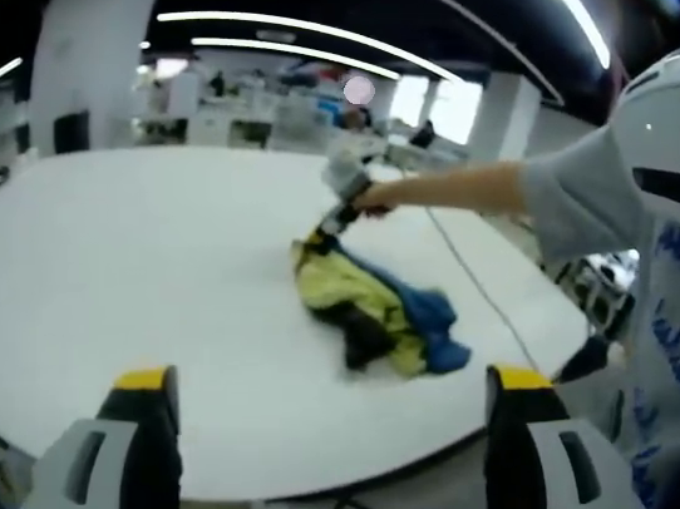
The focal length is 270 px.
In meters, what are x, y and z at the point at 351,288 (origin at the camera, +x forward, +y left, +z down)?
(0.344, -0.016, 0.045)

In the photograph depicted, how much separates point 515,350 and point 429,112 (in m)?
6.792

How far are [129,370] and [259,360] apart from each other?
0.535 feet

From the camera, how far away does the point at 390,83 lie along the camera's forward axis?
6.089 m

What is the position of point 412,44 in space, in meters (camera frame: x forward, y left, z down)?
(3.980, -1.493, -4.217)

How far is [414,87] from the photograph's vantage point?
583.7cm

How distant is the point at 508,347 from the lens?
40.3 centimetres

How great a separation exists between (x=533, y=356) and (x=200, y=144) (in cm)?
256.4

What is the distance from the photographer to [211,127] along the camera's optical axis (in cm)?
195.4

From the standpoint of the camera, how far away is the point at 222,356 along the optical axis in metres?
0.277

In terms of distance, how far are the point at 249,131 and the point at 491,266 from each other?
2.837 meters

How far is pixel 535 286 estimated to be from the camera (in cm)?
63.8

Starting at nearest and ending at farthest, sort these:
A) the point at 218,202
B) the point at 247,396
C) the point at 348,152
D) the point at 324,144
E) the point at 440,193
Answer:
the point at 247,396 → the point at 440,193 → the point at 348,152 → the point at 218,202 → the point at 324,144

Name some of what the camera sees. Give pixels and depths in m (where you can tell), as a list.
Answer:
- bright window [456, 108]
- big white table [106, 290]: 0.284 m
- crumpled garment [371, 309]: 0.324 m
- broad white pillar [88, 58]

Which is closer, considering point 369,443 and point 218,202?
point 369,443

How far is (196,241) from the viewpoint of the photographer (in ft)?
1.465

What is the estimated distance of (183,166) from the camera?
29.59 inches

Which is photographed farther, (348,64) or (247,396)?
(348,64)
